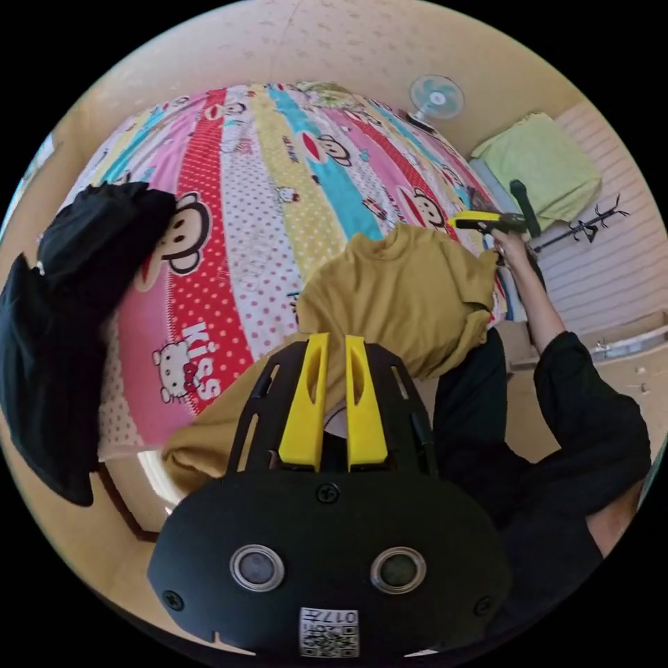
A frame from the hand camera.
In this image, the depth of the spot at pixel (450, 297) is roughly 395 mm.
In this image, the depth of the spot at pixel (268, 184) is roughly 329 mm.
In this image, the depth of the spot at pixel (207, 335) is roughly 244 mm.
In this image, the depth of the spot at pixel (393, 219) is roughly 425 mm.
In this image, the depth of the spot at pixel (477, 399) is roughly 423 mm.
In this image, the depth of the spot at pixel (215, 353) is roughly 244 mm.
The direct distance between the spot at pixel (477, 399) and the spot at pixel (207, 335) works out to 605 mm.
